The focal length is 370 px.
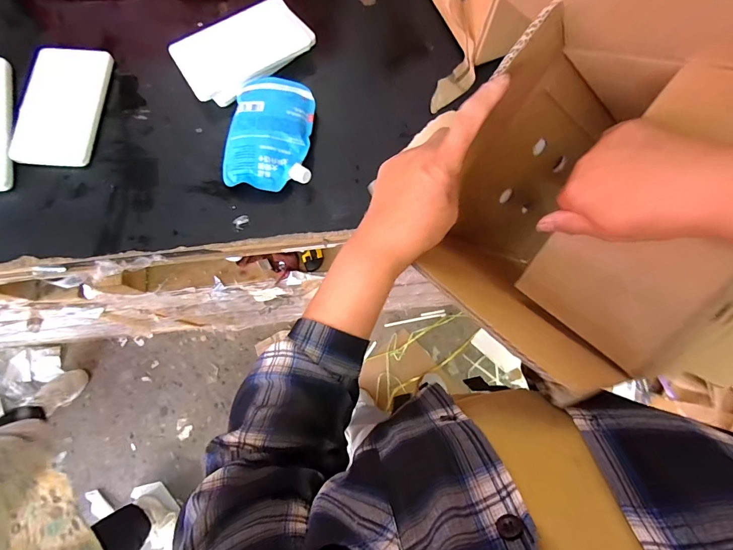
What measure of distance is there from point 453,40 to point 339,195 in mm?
373

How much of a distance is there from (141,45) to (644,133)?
83.7 centimetres

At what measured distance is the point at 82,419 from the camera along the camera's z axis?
127.0 cm

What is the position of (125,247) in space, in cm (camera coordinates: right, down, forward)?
(-38.7, -4.4, 60.1)

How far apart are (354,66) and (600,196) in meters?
0.554

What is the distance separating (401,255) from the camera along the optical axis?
12.36 inches

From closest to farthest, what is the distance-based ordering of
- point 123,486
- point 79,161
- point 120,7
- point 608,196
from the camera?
point 608,196
point 79,161
point 120,7
point 123,486

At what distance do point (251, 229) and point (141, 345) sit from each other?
38.33 inches

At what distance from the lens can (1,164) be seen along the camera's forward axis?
0.617 m

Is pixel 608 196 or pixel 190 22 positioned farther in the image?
pixel 190 22

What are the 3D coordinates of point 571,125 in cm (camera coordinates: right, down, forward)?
(25.7, -18.7, 46.9)

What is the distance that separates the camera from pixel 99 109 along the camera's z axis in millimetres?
654

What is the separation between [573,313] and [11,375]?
169.6 centimetres

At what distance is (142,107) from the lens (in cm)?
66.3

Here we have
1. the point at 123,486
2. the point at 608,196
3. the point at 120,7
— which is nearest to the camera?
the point at 608,196

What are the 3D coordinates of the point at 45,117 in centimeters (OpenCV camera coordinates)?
(-54.5, -26.7, 63.5)

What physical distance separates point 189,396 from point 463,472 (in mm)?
1351

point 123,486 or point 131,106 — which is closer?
point 131,106

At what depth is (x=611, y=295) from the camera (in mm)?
316

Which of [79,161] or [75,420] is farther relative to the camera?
[75,420]

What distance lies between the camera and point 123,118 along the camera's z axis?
0.659 meters

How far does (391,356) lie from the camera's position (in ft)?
4.440

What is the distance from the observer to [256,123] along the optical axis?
62.6 cm
